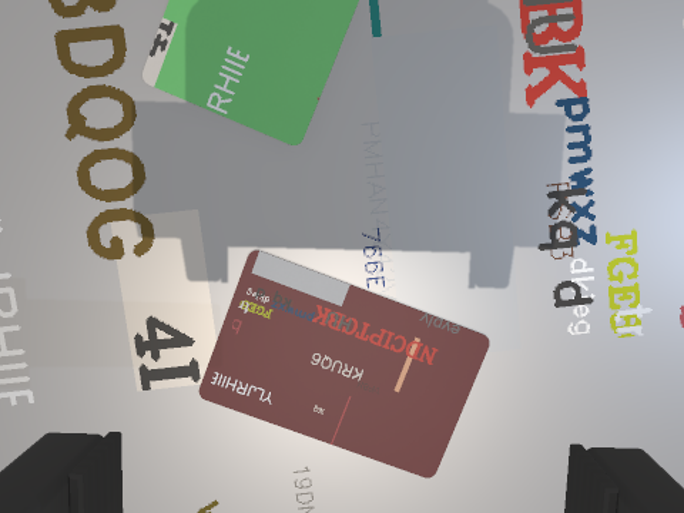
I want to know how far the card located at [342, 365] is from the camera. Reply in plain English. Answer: Measured from the camera, the card located at [342, 365] is 0.207 metres away.
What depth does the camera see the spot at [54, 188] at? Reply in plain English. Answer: The estimated depth of the spot at [54, 188] from the camera is 0.200 metres.
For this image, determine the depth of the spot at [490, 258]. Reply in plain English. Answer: The z-distance from the camera to the spot at [490, 258] is 0.203 metres.
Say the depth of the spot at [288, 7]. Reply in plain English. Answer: The spot at [288, 7] appears at a camera distance of 0.192 metres.
